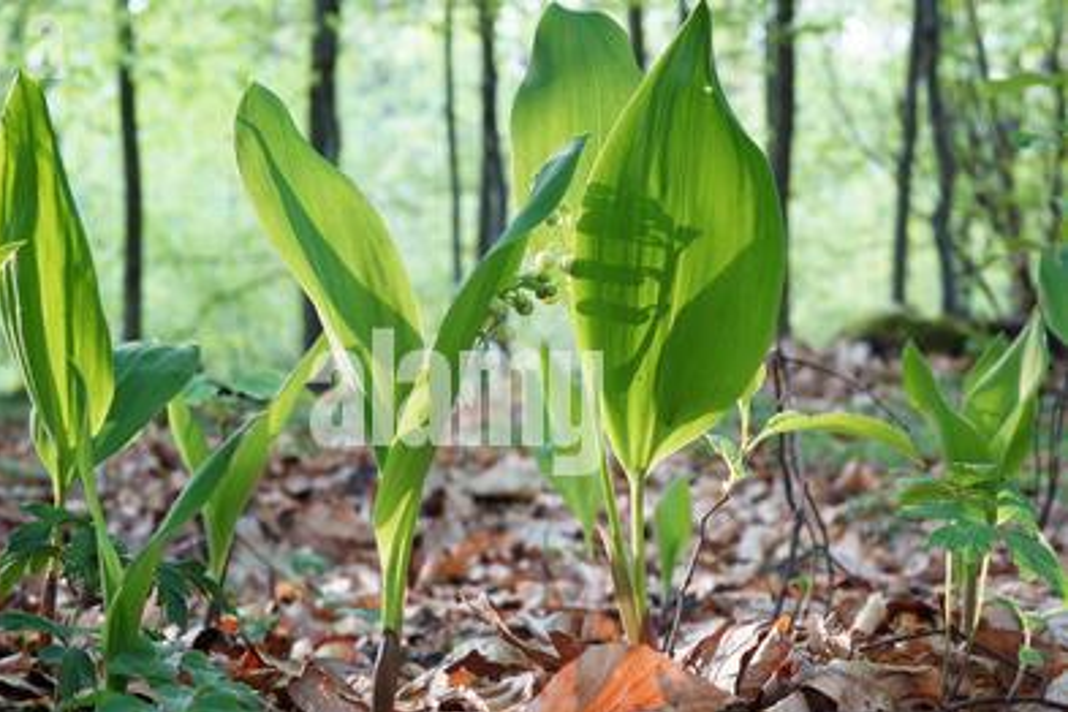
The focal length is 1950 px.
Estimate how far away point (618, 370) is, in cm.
62.1
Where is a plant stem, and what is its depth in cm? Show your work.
Position in the image: (618, 558)
Edges: (599, 447), (634, 642)
Apparent size = sqrt((634 - 599)**2 + (642 - 447)**2) = 198 px
True size ~ 6.7 cm
Depth = focal length * true size / apparent size = 1950 * 6.7 / 198 = 66.0 cm
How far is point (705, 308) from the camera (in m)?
0.61
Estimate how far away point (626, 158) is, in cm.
59.0
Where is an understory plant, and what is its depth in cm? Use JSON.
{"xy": [379, 313], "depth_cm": 59.7}
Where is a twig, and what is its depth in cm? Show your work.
Position in the image: (691, 569)
Edges: (667, 650), (724, 487)
Apparent size = sqrt((724 - 667)**2 + (650 - 487)**2) = 173 px
True size ~ 6.0 cm
Depth = focal length * true size / apparent size = 1950 * 6.0 / 173 = 67.6 cm
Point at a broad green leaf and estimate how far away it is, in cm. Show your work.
Position in the image: (422, 400)
Edges: (384, 623), (580, 139)
Apparent size = sqrt((580 - 384)**2 + (623 - 139)**2) = 522 px
True size ~ 15.3 cm
Depth = focal length * true size / apparent size = 1950 * 15.3 / 522 = 57.2 cm
